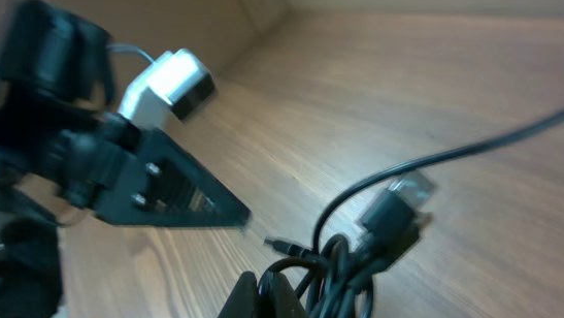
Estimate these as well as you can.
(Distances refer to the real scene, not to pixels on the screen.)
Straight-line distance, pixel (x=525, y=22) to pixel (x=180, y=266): 589 mm.
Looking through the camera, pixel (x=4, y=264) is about 1783 mm away.
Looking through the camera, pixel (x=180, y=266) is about 475 mm away.
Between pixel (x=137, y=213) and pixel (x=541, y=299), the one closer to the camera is pixel (x=137, y=213).
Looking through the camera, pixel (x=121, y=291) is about 501 mm away.
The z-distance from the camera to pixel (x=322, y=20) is 758 mm.
